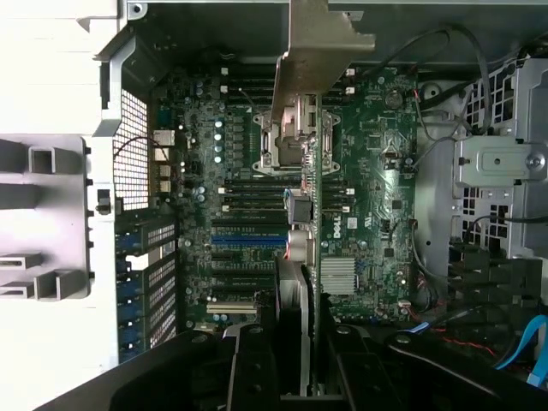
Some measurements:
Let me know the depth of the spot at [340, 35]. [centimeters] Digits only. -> 9.4
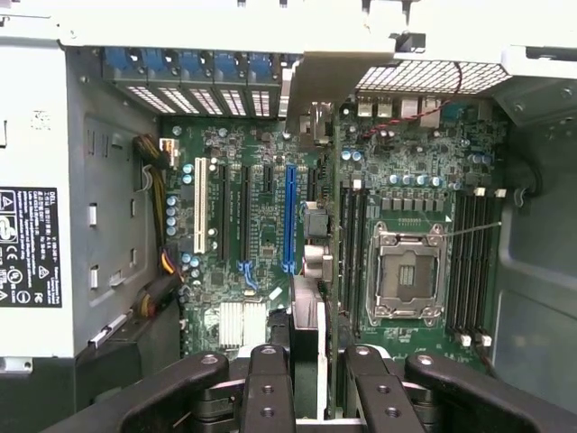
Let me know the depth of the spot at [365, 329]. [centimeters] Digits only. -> 34.6
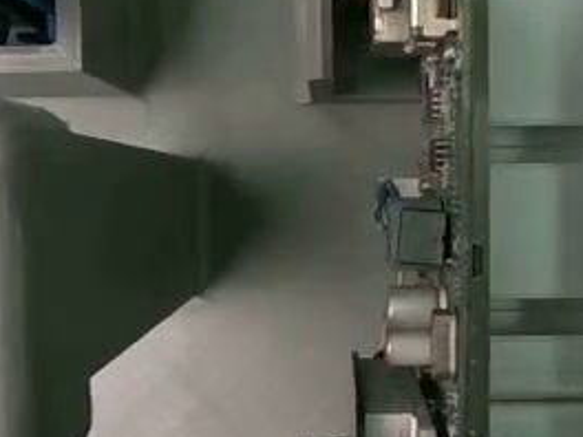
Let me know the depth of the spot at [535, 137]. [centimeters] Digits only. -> 19.5
